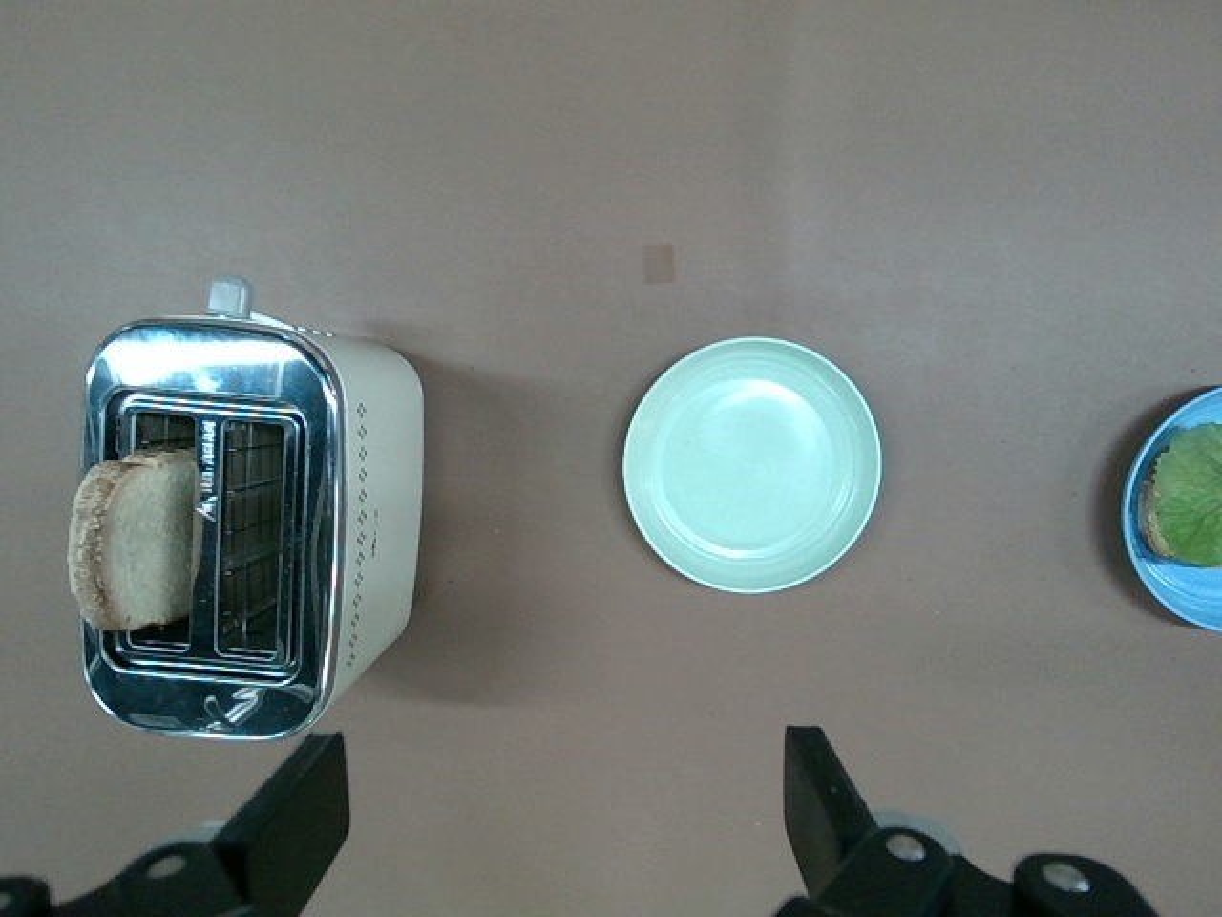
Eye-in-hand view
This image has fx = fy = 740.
[request] The toaster or the toast, farther from camera?
[reply] the toaster
[request] how wide the toast is?
[reply] 7.0 centimeters
[request] Between the toaster @ (365, 516) and the toast @ (130, 543), what's the distance?
[reply] 12.5 centimeters
